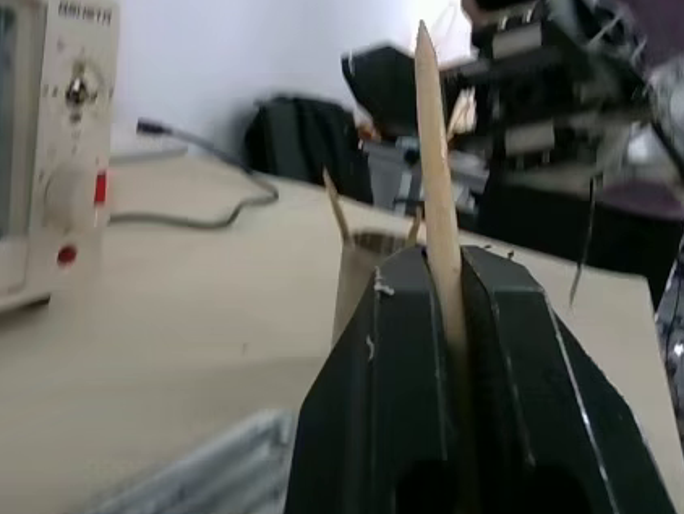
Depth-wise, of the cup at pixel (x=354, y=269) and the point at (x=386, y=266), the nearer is the point at (x=386, y=266).
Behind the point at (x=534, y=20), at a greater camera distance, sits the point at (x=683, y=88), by 4 cm.
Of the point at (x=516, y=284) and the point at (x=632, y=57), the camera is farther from the point at (x=632, y=57).
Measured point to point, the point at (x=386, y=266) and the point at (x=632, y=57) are 20 cm apart.
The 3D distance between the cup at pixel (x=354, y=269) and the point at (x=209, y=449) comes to 12 cm.
